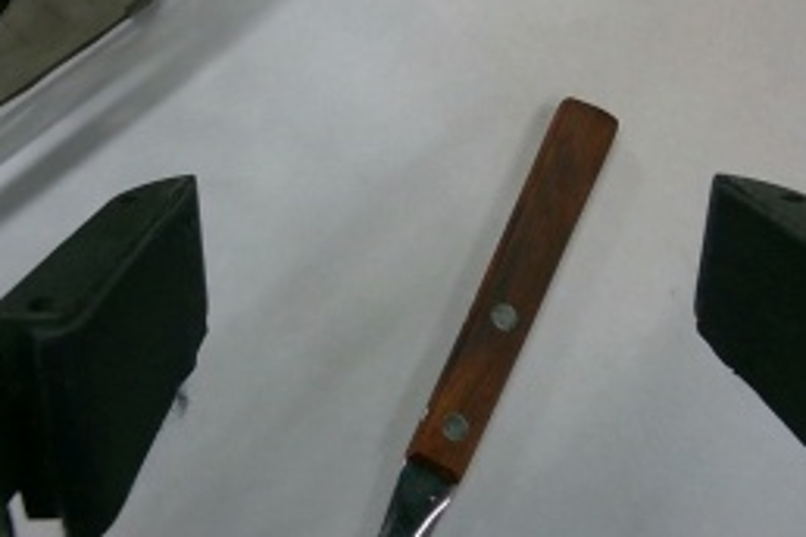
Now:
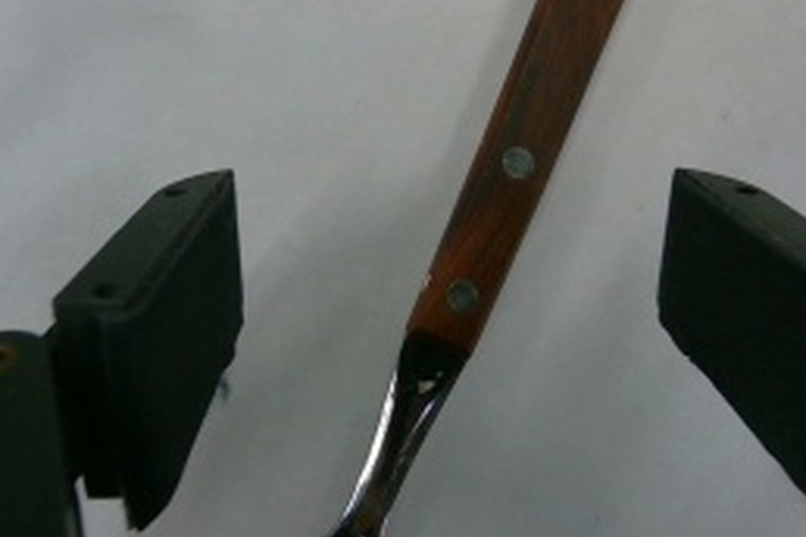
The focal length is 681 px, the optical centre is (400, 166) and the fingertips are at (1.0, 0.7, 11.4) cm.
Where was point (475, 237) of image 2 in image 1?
[468, 376]
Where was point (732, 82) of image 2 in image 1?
[678, 265]
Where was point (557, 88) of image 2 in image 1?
[536, 260]
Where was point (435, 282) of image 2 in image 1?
[432, 413]
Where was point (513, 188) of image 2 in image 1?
[500, 337]
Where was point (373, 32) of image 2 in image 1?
[392, 206]
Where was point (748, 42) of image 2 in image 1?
[689, 233]
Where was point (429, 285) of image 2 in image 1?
[427, 416]
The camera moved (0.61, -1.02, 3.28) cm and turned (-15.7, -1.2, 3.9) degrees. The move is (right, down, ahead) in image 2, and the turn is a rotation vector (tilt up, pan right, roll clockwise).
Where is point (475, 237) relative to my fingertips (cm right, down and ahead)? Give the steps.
In image 1: (468, 376)
Lens distortion: small
Without the rotation = (468, 376) rotated by (15.7, 1.2, -3.9) degrees = (487, 178)
Parallax in y = 178 - 237 = -59 px
Pixels from centre = 178 - 166 = 12 px
Depth = (focal length × move down - pixels from centre × move ahead) / parallax = (681 × (-1.02) - 12 × 3.28) / (-59) = (-694.62 - 39.36) / (-59) = -733.98 / (-59) = 12.4 cm
Right of the camera = (x - centre x) × depth / focal length = (475 - 400) × 12.4 / 681 = 1.4 cm
Down from the camera = (y - centre y) × depth / focal length = (237 - 166) × 12.4 / 681 = 1.3 cm
Offset = (right, down, depth) - fingertips = (1.4, 1.3, 12.4) - (1.0, 0.7, 11.4) = (0.4, 0.6, 1.0) cm
Between the fingers? maybe
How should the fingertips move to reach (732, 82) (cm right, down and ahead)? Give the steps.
In image 1: (678, 265)
Lens distortion: small
Without the rotation = (678, 265) rotated by (15.7, 1.2, -3.9) degrees = (695, 57)
Parallax in x = 695 - 732 = -37 px
Pixels from centre = 695 - 400 = 295 px
Depth = (focal length × move right - pixels from centre × move ahead) / parallax = (681 × 0.61 - 295 × 3.28) / (-37) = (415.41 - 967.6) / (-37) = -552.19 / (-37) = 14.9 cm
Right of the camera = (x - centre x) × depth / focal length = (732 - 400) × 14.9 / 681 = 7.3 cm
Down from the camera = (y - centre y) × depth / focal length = (82 - 166) × 14.9 / 681 = -1.8 cm
Offset = (right, down, depth) - fingertips = (7.3, -1.8, 14.9) - (1.0, 0.7, 11.4) = (6.3, -2.5, 3.5) cm
Between the fingers? no
